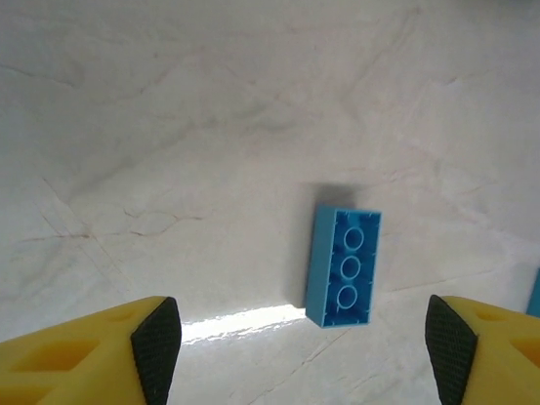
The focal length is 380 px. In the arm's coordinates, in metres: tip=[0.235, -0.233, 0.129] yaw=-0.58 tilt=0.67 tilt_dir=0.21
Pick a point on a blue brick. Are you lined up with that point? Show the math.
Blue brick: pixel (341, 275)
Going straight down, the gripper lands at: (193, 243)
Gap right in the picture ≈ 0.074 m
Gap up in the picture ≈ -0.021 m
Picture right, in the arm's axes = (cos(yaw), sin(yaw)) = (cos(-0.58), sin(-0.58)) = (0.836, -0.548)
Picture up, in the arm's axes = (-sin(yaw), cos(yaw)) = (0.548, 0.836)
Move = gap right * picture right + gap up * picture up = 0.074 * (0.836, -0.548) + (-0.021) * (0.548, 0.836) = (0.050, -0.058) m
Target = tip + move = (0.235, -0.233) + (0.050, -0.058) = (0.285, -0.291) m
Length of the move = sqrt(0.050^2 + (-0.058)^2) = 0.077 m
Lined up (within 0.02 m)? 0.077 >= 0.02, so no
